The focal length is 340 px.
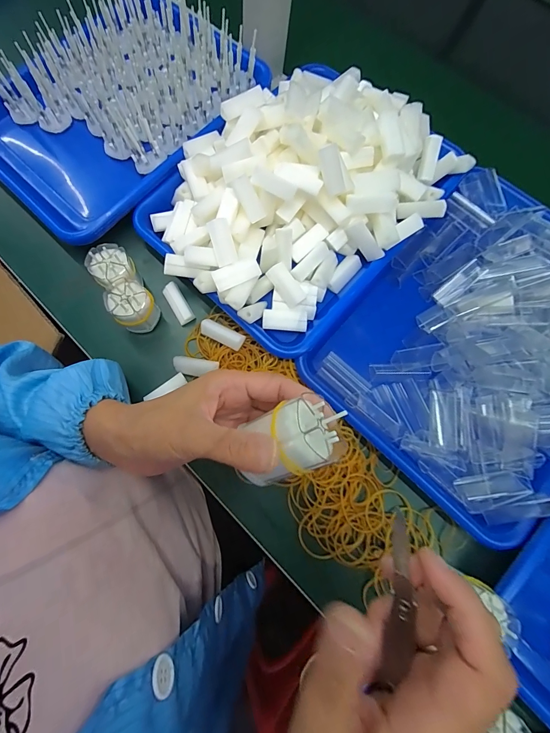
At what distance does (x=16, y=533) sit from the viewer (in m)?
0.212

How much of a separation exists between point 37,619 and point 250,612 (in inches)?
12.93

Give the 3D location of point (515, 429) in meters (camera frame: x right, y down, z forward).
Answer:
(0.214, 0.049, 0.354)

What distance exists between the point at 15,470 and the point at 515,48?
892 mm

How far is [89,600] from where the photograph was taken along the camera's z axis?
0.229 m

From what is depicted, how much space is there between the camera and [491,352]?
14.22 inches

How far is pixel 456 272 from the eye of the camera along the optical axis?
0.373m

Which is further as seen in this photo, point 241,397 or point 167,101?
point 167,101

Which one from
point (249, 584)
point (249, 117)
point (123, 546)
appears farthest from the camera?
point (249, 584)

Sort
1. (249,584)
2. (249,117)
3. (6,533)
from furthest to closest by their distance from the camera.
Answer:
(249,584)
(249,117)
(6,533)

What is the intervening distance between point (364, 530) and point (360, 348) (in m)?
0.167

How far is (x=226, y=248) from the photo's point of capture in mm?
324

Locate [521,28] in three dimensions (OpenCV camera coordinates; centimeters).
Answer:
(39.8, -55.6, 52.8)

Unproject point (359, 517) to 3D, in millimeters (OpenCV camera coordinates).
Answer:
(73, 130, 351)

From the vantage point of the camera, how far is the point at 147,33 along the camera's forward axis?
1.236ft

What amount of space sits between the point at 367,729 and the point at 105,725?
0.138m

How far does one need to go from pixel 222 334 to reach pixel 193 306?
0.059 m

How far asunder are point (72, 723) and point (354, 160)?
1.476ft

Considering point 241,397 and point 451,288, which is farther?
point 451,288

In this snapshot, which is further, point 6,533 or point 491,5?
point 491,5

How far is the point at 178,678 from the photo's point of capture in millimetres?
261

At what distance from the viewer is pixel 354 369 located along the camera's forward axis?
1.213 ft

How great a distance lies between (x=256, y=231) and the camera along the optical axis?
0.341 metres
